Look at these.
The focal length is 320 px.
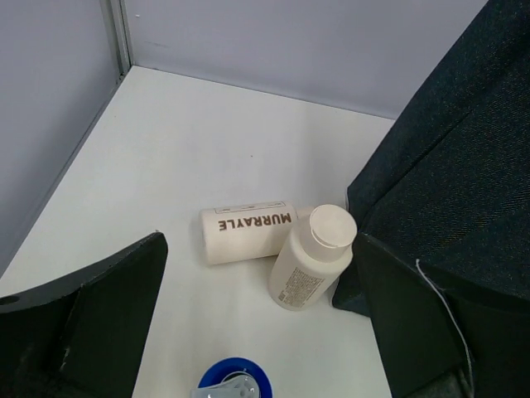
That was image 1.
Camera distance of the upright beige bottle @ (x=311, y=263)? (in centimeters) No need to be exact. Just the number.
31
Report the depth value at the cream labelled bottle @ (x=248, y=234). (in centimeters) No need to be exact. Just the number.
38
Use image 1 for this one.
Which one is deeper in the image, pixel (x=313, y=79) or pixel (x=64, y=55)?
pixel (x=313, y=79)
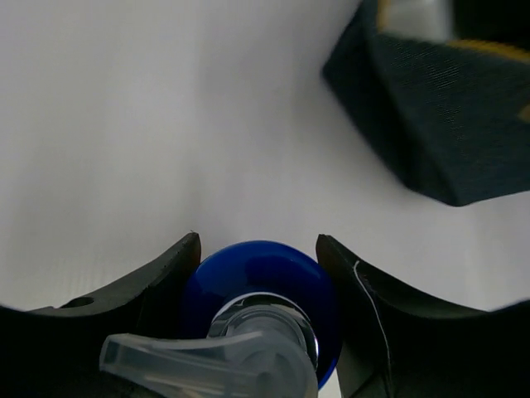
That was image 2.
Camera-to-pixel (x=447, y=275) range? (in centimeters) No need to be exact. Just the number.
38
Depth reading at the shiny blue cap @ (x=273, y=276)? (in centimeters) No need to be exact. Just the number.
11
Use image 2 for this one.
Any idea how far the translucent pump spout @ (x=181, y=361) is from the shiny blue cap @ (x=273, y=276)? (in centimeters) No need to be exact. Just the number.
4
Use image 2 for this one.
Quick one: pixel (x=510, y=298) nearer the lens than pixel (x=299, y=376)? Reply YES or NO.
NO
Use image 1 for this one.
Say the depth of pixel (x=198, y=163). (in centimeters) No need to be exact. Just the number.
52
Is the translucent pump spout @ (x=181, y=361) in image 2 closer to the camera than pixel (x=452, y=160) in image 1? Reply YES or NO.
YES
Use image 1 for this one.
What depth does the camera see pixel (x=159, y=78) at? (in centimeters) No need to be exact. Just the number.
63
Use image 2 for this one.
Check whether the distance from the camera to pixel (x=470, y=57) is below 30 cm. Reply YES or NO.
YES
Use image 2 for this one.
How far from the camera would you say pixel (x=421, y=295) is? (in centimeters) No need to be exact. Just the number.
8
